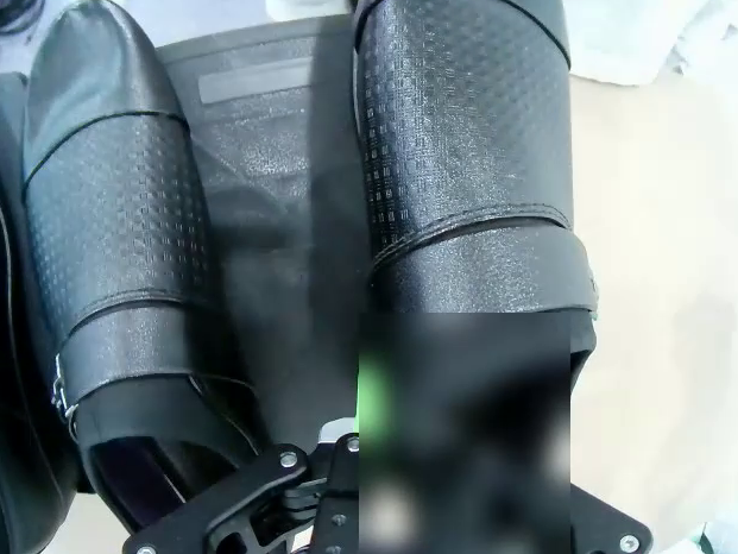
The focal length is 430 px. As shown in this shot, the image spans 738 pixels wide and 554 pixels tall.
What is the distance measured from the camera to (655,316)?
1.172ft

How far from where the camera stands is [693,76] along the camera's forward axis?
1.241ft

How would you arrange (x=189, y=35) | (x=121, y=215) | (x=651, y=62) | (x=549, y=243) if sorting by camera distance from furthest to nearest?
(x=651, y=62) → (x=189, y=35) → (x=121, y=215) → (x=549, y=243)

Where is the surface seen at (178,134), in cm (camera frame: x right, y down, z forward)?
(-7.5, -5.6, 15.2)

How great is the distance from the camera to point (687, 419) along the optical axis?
1.212 ft

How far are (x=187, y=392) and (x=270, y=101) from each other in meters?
0.135

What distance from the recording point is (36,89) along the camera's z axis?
140 mm

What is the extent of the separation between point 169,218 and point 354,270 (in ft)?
0.328

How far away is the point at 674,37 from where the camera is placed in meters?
0.341

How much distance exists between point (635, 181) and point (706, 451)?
1.141ft

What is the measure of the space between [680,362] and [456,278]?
0.413m

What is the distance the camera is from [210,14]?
17.5cm

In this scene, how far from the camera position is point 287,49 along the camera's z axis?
181mm

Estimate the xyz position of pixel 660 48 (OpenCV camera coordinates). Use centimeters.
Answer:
(31.2, -24.7, 33.7)

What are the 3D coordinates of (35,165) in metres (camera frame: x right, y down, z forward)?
(-0.142, -0.047, 0.138)

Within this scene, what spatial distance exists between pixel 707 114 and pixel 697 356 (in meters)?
0.294

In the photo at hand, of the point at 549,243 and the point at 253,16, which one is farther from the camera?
the point at 253,16

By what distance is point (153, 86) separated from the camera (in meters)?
0.147

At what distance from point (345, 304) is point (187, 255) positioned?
96mm

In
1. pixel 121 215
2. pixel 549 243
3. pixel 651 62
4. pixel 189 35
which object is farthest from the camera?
pixel 651 62

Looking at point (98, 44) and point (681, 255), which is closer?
point (98, 44)

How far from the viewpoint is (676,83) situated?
37.2 centimetres

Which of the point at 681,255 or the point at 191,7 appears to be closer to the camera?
the point at 191,7
